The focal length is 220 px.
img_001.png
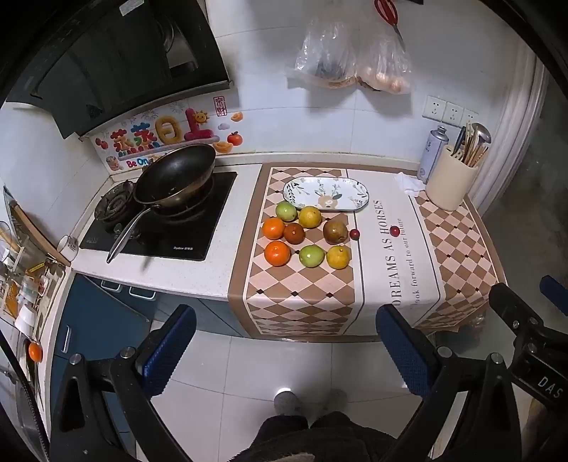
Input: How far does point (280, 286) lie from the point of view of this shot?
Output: 52.7 cm.
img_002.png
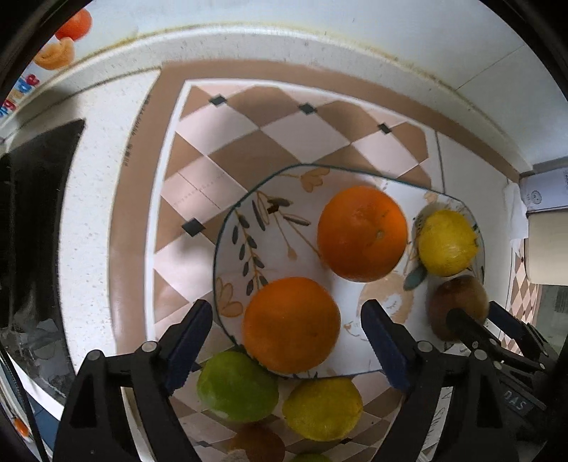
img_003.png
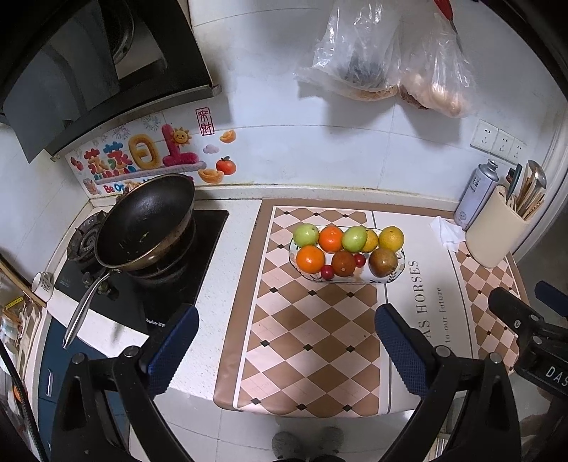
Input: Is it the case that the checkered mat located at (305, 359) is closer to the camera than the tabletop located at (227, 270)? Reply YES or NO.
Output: YES.
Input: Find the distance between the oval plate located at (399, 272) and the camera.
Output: 44.2 cm.
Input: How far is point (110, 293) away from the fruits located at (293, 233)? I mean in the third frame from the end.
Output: 104.1 cm.
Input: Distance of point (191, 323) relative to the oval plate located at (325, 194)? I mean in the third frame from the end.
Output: 65.5 cm.
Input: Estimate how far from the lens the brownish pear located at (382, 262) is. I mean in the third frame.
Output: 42.5 cm.
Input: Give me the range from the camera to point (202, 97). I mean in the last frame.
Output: 35.7 cm.
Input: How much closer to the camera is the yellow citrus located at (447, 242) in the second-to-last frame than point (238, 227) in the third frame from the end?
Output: 51.5 cm.
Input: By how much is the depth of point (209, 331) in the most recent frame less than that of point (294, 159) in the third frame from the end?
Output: 40.8 cm.
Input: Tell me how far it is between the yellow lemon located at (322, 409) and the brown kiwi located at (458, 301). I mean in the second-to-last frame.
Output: 13.8 cm.
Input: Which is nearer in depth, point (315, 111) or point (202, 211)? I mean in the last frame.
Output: Point (315, 111).
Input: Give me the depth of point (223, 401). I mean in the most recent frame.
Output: 31.9 cm.
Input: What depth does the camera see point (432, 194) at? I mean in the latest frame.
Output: 57.5 cm.
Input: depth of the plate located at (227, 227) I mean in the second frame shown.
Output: 13.7 cm.
